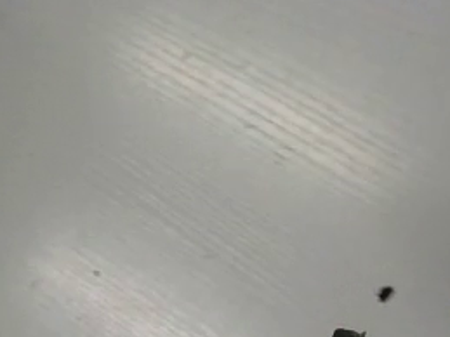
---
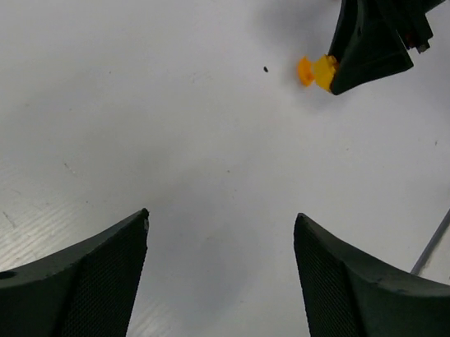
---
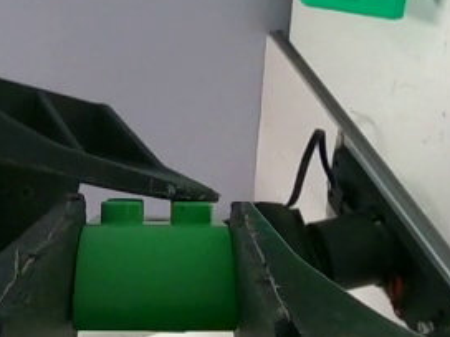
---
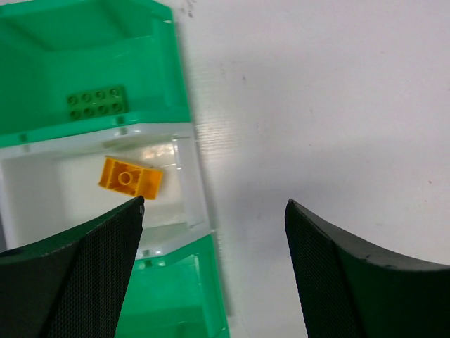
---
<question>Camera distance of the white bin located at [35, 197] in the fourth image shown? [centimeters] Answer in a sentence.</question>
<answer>The camera depth at the white bin located at [35, 197] in the fourth image shown is 27.7cm.</answer>
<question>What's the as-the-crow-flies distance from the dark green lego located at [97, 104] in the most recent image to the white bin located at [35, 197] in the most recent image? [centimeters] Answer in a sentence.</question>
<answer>From the dark green lego located at [97, 104] in the most recent image to the white bin located at [35, 197] in the most recent image it is 11.7cm.</answer>
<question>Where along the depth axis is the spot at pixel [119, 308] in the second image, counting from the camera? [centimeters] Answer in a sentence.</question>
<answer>The spot at pixel [119, 308] in the second image lies at roughly 11.4cm from the camera.</answer>
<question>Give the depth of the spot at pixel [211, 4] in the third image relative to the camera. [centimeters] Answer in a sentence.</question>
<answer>The spot at pixel [211, 4] in the third image has a depth from the camera of 71.0cm.</answer>
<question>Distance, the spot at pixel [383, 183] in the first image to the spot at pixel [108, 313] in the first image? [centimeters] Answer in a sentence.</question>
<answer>Between the spot at pixel [383, 183] in the first image and the spot at pixel [108, 313] in the first image, the distance is 15.2cm.</answer>
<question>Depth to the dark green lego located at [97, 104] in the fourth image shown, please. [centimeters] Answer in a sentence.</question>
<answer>From where the picture was taken, the dark green lego located at [97, 104] in the fourth image shown is about 30.5cm away.</answer>
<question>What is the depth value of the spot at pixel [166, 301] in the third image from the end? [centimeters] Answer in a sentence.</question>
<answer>The camera's distance to the spot at pixel [166, 301] in the third image from the end comes out to 31.2cm.</answer>
